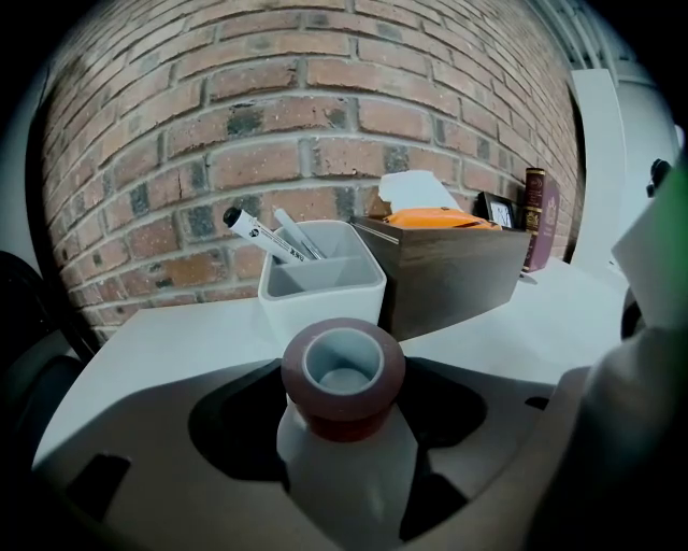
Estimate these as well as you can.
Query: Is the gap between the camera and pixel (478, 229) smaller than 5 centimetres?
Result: No.
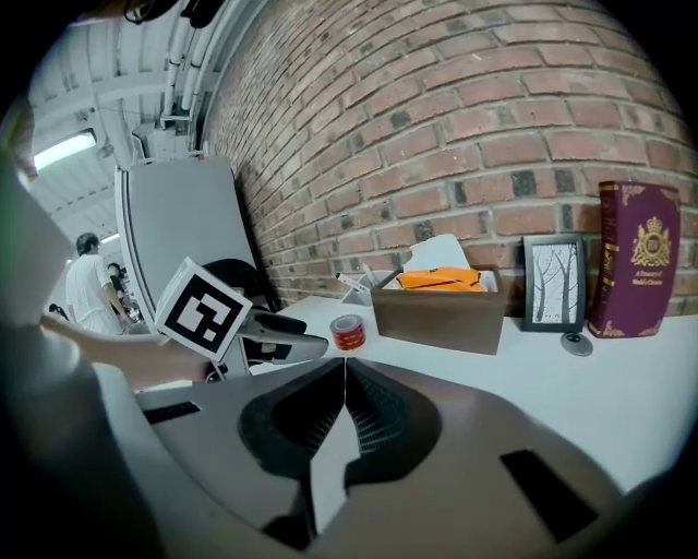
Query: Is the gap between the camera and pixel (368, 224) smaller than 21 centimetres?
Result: No.
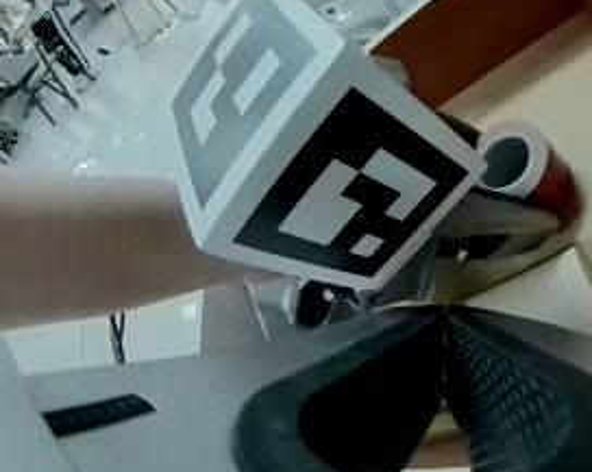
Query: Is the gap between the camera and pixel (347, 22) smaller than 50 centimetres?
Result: No.
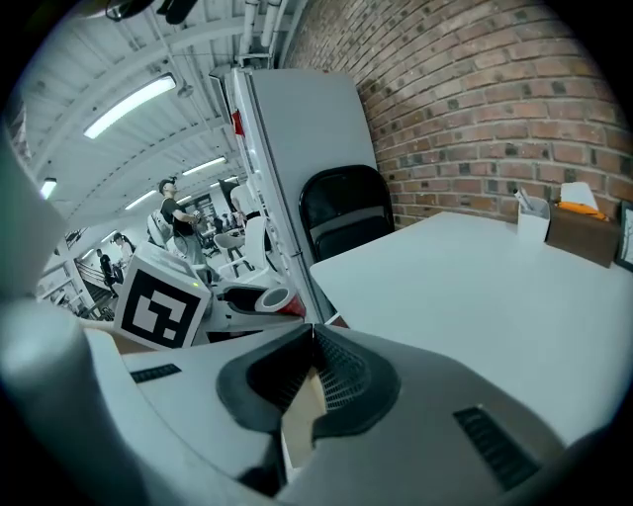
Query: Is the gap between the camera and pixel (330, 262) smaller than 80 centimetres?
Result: Yes.
